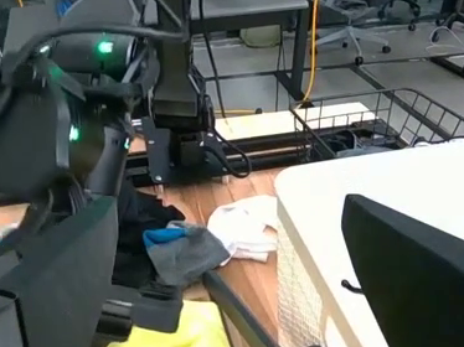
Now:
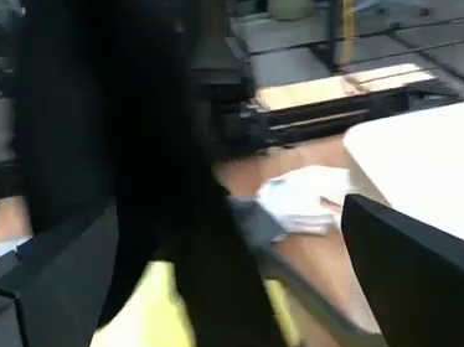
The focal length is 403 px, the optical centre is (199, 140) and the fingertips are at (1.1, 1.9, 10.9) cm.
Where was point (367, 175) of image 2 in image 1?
[289, 214]
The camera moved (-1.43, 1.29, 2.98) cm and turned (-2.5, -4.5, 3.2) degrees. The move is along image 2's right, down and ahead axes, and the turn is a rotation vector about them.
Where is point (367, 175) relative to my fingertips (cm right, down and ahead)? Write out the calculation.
Same point in image 1: (289, 214)
Lens distortion: small
With the camera's turn undone = (289, 214) rotated by (2.5, 4.5, -3.2) degrees = (326, 191)
Disparity in x = 326 - 367 = -41 px
Pixels from centre = 326 - 199 = 127 px
Depth = (focal length * move right - pixels from centre * move ahead) / disparity = (403 * (-1.43) - 127 * 2.98) / (-41) = (-576.29 - 378.46) / (-41) = -954.75 / (-41) = 23.3 cm
Right of the camera = (x - centre x) * depth / focal length = (367 - 199) * 23.3 / 403 = 9.7 cm
Down from the camera = (y - centre y) * depth / focal length = (175 - 140) * 23.3 / 403 = 2.0 cm
Offset = (right, down, depth) - fingertips = (9.7, 2.0, 23.3) - (1.1, 1.9, 10.9) = (8.6, 0.1, 12.4) cm
Between the fingers? no
